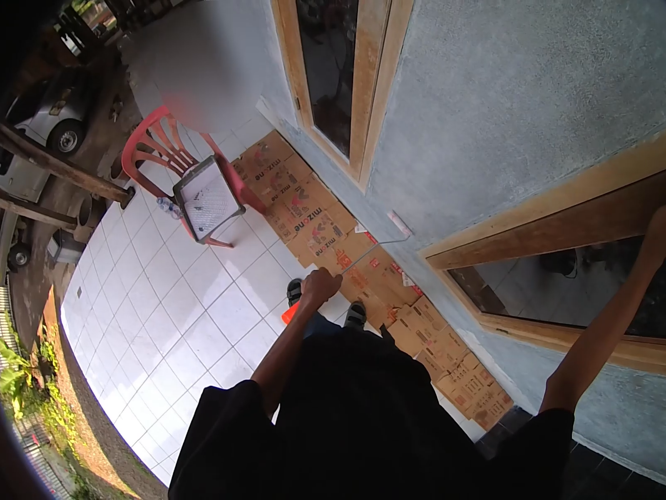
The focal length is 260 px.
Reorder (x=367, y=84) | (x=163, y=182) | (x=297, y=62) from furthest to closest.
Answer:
(x=163, y=182) → (x=297, y=62) → (x=367, y=84)

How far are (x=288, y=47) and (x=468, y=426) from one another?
7.552ft

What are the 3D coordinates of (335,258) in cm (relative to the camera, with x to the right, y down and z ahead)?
(1.6, 5.3, 153.7)

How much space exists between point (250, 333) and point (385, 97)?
1483mm

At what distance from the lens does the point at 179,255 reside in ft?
5.284

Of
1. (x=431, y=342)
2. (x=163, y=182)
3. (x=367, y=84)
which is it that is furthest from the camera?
(x=163, y=182)

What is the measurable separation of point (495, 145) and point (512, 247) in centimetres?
24.4

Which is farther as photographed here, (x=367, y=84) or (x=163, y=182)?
(x=163, y=182)

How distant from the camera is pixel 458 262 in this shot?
30.42 inches

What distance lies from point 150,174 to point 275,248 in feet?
4.117

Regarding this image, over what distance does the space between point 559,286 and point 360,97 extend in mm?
1963

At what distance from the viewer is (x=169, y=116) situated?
0.868 metres

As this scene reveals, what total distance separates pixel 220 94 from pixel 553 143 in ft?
6.840

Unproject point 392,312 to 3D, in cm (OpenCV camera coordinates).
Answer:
(35.4, 37.5, 148.0)

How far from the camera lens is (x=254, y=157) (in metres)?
1.636

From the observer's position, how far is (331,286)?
21.98 inches

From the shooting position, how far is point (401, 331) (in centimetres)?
146.3

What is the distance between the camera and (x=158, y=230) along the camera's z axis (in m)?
1.623

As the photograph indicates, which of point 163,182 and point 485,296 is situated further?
point 163,182

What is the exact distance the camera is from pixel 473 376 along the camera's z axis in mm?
1380

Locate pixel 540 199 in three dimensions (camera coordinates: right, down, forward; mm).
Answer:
(325, -85, 302)

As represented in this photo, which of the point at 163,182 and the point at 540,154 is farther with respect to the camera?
the point at 163,182

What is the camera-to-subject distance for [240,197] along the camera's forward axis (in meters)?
1.178
